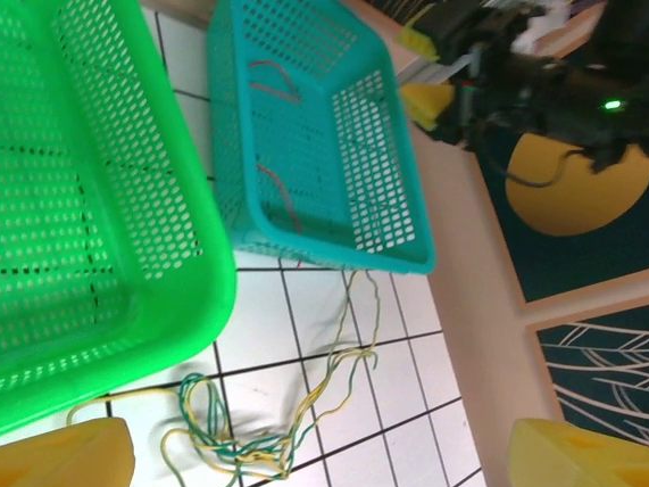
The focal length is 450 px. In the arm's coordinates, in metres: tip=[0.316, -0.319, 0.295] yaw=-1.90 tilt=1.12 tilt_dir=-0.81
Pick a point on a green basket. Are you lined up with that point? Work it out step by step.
Green basket: pixel (94, 266)
Where the gripper would land if it went straight down: (3, 477)
Gap right in the image ≈ 0.020 m
Gap up in the image ≈ 0.154 m
Image right, in the arm's axes = (cos(yaw), sin(yaw)) = (cos(-1.90), sin(-1.90)) = (-0.323, -0.946)
Image up, in the arm's axes = (-sin(yaw), cos(yaw)) = (0.946, -0.323)
Move = gap right × image right + gap up × image up = 0.020 × (-0.323, -0.946) + 0.154 × (0.946, -0.323) = (0.139, -0.069) m
Target = tip + move = (0.316, -0.319) + (0.139, -0.069) = (0.455, -0.388) m
Distance to move = √(0.139² + (-0.069)²) = 0.155 m
Lined up (within 0.02 m)? 0.155 ≥ 0.02, so no
